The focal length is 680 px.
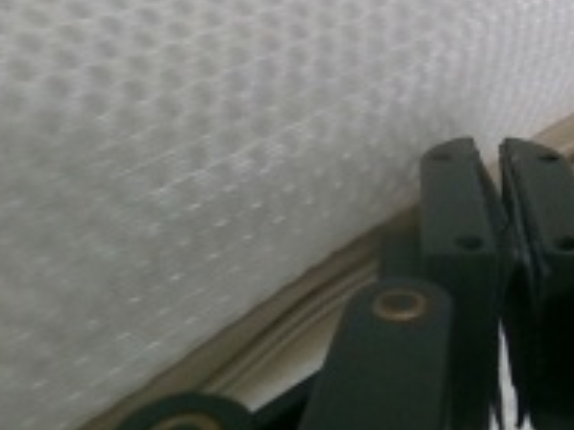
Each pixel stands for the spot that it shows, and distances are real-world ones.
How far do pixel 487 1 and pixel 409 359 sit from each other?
0.334 feet

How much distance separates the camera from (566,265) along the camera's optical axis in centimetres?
7.3

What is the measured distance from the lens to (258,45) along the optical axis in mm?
112

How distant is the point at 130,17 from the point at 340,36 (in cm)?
3.7

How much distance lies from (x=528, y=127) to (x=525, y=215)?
0.077 metres

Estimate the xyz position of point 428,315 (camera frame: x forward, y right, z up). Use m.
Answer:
(0.068, 0.014, -0.010)

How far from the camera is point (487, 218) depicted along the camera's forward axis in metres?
0.083

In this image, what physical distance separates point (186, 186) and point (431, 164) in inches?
1.47

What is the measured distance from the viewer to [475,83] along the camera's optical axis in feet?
0.459

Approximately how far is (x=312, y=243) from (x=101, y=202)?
1.18 inches

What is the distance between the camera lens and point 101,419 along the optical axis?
0.292 feet

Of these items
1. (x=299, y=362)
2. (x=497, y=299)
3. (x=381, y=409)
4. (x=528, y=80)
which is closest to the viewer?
(x=381, y=409)

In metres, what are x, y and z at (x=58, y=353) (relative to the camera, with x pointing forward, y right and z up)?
(0.102, -0.030, -0.018)

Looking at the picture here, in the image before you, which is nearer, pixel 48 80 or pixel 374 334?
pixel 374 334

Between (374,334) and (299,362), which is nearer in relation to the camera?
(374,334)

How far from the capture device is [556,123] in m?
0.161

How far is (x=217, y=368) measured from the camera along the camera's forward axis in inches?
3.76

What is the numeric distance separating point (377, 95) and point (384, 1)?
0.018m

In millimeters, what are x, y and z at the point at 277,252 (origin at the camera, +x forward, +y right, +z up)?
(101, -1, -5)

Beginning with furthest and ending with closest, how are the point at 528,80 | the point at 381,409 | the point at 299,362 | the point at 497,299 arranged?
the point at 528,80
the point at 299,362
the point at 497,299
the point at 381,409

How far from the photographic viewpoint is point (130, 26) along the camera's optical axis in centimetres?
10.2

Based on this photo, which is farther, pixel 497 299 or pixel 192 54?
pixel 192 54

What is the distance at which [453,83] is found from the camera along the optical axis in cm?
13.6
